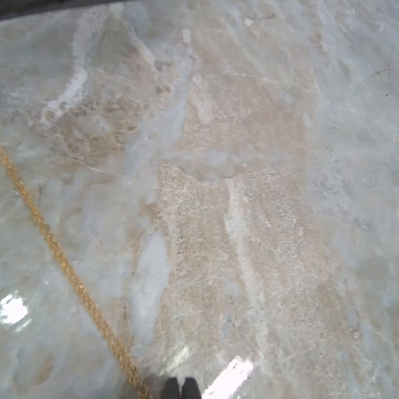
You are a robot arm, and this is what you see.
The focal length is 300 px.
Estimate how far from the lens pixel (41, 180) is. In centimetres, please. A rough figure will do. 11 centimetres
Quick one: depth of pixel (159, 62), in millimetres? 155 millimetres
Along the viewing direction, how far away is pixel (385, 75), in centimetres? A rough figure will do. 25 centimetres
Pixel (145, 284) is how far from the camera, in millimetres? 107 millimetres
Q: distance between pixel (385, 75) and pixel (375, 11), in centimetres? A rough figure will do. 8 centimetres
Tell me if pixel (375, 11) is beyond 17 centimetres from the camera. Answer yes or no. Yes
